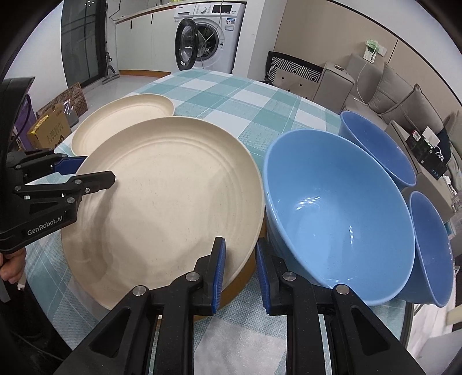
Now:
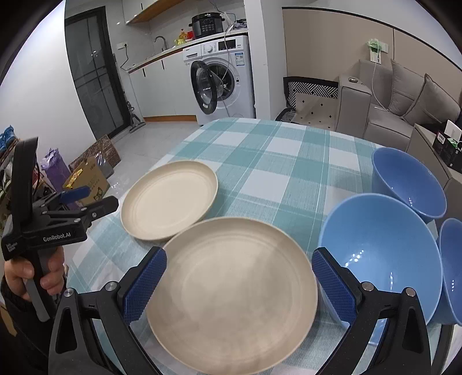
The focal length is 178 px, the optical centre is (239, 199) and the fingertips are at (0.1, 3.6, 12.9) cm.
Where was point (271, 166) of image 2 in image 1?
[234, 110]
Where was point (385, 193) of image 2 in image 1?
[346, 138]
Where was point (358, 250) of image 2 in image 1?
[313, 194]
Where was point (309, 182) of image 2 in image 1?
[270, 129]
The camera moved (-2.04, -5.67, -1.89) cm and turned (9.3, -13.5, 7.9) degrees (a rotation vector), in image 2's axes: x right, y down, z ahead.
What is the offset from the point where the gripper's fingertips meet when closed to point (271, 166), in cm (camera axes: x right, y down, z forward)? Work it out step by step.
Match in image 1: (234, 110)
Lens distortion: too large to triangulate
Depth by eye ≈ 35.9 cm
Right of the camera ≈ 6.8 cm
Down from the camera ≈ -6.8 cm
From the fingertips = (right, down, depth) - fingertips = (6.8, -6.8, 35.9) - (0.1, 3.6, 12.9) = (6.7, -10.4, 23.0) cm
Is that point where the fingertips would close? no
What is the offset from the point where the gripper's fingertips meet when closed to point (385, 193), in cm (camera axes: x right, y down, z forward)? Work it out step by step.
Match in image 1: (346, 138)
Lens distortion: too large to triangulate
Depth by eye ≈ 18.2 cm
Right of the camera ≈ 20.1 cm
Down from the camera ≈ -0.9 cm
From the fingertips = (right, down, depth) - fingertips = (20.1, -0.9, 18.2) - (0.1, 3.6, 12.9) = (20.0, -4.5, 5.3) cm
Is that point where the fingertips would close? no
